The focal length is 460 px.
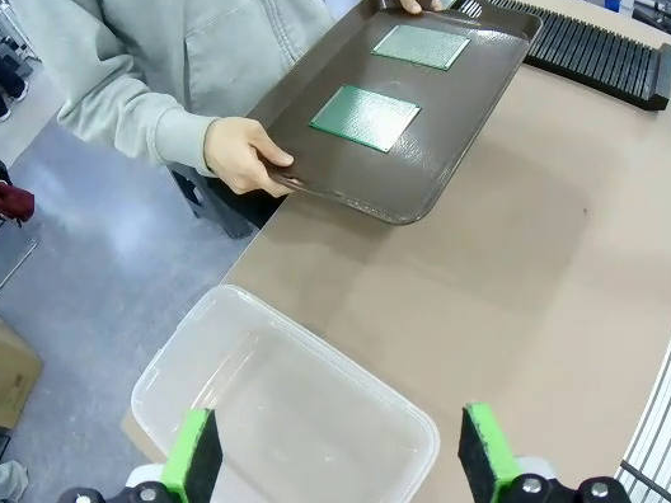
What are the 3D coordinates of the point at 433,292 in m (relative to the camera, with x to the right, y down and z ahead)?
(0.128, 0.053, 0.583)

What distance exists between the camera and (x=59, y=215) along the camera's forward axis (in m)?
2.154

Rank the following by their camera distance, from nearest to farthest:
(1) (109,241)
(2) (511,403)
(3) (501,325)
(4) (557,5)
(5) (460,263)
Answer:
(2) (511,403)
(3) (501,325)
(5) (460,263)
(4) (557,5)
(1) (109,241)

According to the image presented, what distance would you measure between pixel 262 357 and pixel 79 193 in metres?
2.101

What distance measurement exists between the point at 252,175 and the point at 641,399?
53.6 centimetres

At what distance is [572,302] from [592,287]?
38 millimetres

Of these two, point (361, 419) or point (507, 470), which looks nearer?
point (507, 470)

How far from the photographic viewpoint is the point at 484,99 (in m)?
0.496

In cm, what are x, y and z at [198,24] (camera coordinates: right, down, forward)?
(-18.3, -30.5, 54.5)

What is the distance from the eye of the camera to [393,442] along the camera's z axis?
1.650ft

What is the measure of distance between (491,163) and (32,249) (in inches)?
92.46

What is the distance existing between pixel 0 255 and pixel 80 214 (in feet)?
2.156

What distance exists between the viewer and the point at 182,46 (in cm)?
54.7

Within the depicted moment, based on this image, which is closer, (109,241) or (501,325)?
(501,325)

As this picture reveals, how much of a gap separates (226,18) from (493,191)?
44.8cm

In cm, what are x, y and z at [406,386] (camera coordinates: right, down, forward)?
(8.6, 16.4, 53.5)

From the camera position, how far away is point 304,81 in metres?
0.595

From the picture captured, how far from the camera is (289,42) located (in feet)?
2.094

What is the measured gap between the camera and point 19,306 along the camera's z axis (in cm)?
191.9

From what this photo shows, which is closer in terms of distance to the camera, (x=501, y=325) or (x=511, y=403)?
(x=511, y=403)

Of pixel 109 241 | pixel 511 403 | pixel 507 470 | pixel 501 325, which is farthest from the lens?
pixel 109 241

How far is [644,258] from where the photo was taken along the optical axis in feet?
1.755

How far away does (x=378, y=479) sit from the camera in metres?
0.486
